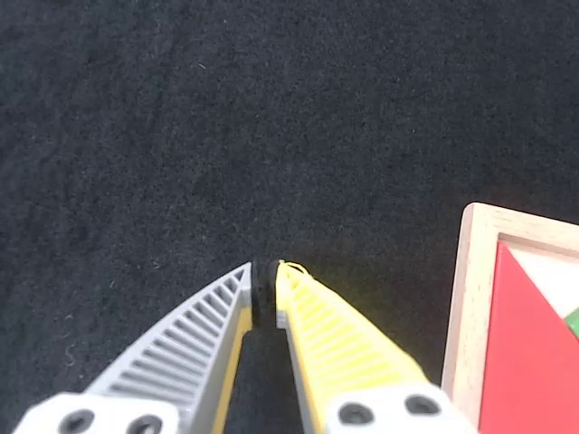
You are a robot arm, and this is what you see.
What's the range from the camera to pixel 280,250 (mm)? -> 153
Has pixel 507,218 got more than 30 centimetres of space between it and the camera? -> no
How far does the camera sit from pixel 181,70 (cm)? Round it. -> 17
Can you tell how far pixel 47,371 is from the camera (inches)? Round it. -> 6
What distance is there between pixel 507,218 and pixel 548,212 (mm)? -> 20
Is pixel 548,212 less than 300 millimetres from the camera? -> yes
